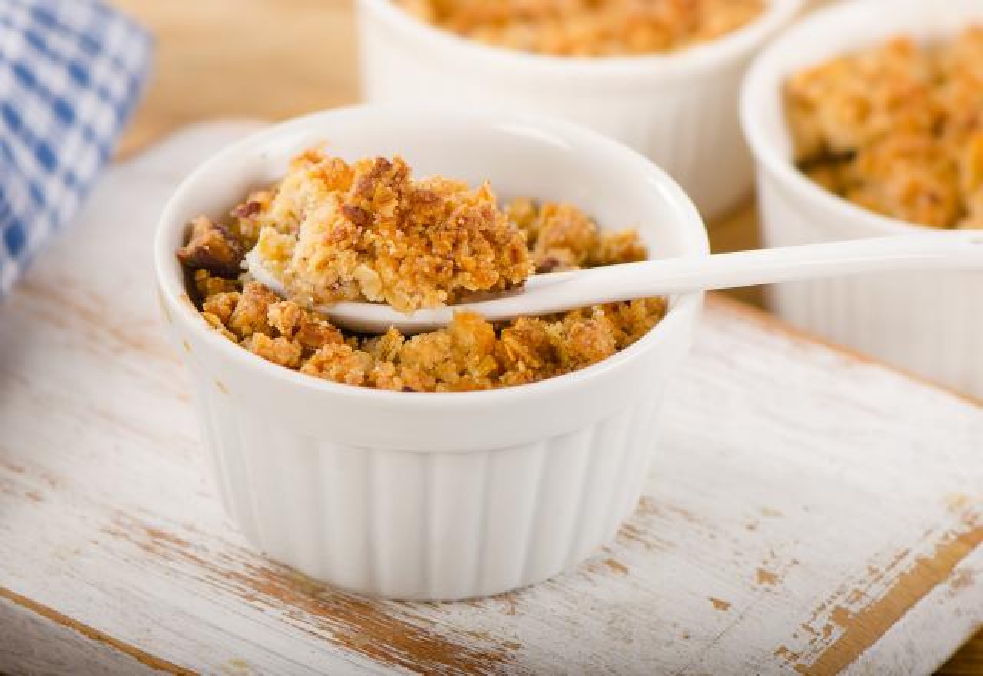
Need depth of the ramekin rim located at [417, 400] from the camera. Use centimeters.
33.1
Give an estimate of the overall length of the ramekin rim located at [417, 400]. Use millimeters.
90
